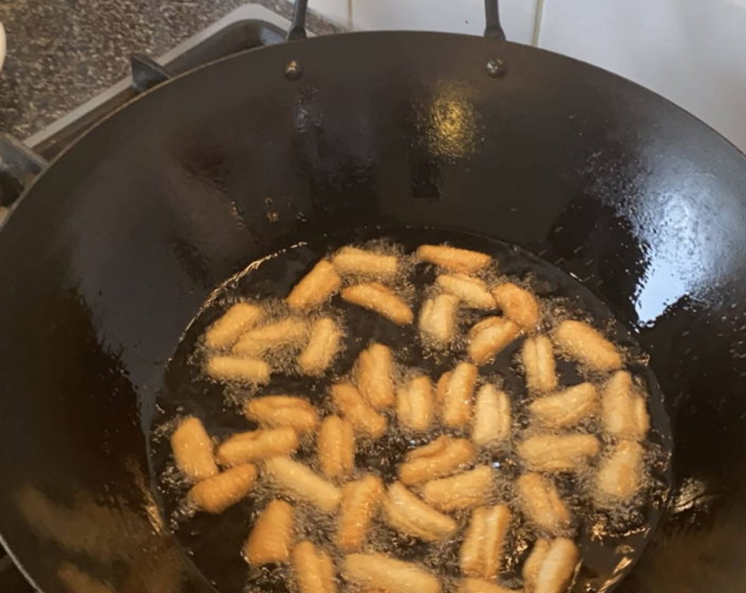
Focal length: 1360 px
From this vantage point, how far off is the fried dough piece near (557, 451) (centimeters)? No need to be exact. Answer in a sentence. The depth of the fried dough piece near (557, 451) is 72 cm.
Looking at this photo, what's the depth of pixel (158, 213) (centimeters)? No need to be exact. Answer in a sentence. Along the camera's viewing axis, pixel (158, 213) is 75 cm out.
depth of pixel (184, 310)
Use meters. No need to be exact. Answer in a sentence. The estimated depth of pixel (184, 310) from the camera is 0.78 m.
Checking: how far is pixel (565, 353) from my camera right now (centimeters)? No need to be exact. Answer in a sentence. The camera is separated from pixel (565, 353) by 77 cm.
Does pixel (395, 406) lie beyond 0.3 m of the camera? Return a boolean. true
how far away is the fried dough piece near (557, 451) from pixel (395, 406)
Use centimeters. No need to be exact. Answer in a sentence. The estimated distance from the fried dough piece near (557, 451) to pixel (395, 406) is 9 cm.
